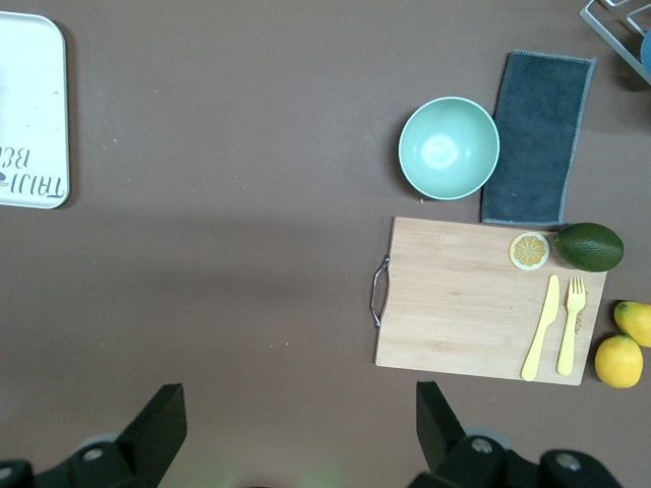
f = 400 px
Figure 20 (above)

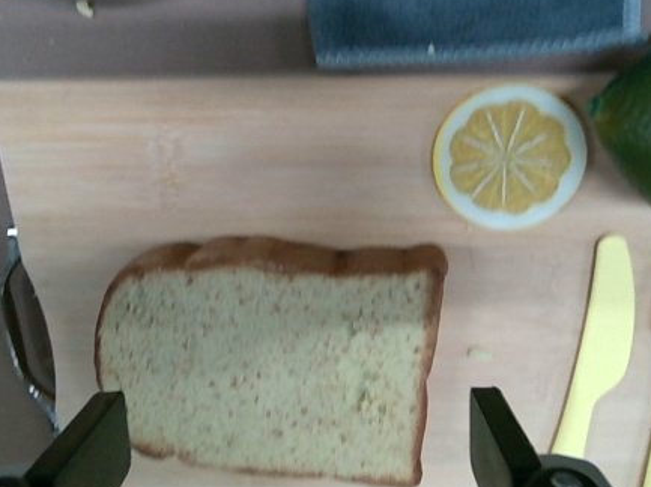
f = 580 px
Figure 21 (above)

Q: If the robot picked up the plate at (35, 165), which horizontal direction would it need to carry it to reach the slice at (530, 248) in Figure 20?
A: right
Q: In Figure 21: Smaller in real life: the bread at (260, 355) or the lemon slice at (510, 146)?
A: the lemon slice
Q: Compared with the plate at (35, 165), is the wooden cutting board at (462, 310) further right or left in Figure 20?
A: right
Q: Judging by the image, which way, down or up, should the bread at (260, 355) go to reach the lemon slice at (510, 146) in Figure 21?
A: up
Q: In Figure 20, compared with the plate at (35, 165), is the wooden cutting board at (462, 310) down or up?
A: down
